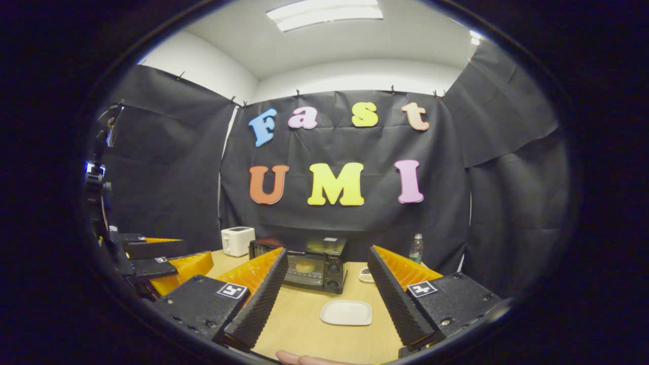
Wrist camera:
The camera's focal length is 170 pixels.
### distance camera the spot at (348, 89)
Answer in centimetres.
126.0 cm from the camera.

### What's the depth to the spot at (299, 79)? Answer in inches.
About 63.6 in from the camera.

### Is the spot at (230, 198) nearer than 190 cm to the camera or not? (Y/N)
Y

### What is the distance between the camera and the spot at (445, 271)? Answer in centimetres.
Looks like 72.7 cm.

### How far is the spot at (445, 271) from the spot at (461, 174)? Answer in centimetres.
I get 77.7 cm.

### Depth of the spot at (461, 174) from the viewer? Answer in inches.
Around 33.1 in.

